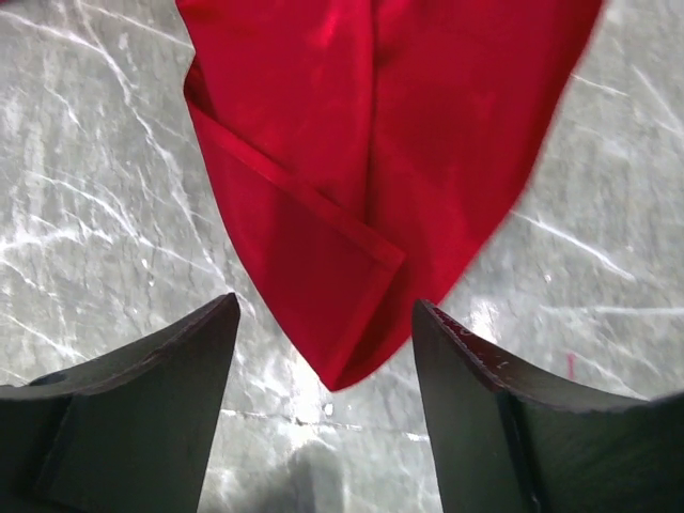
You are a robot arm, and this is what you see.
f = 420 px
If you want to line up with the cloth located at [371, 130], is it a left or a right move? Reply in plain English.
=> For the cloth, it's right.
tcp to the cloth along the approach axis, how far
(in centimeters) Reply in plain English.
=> Looks like 10.0 cm.
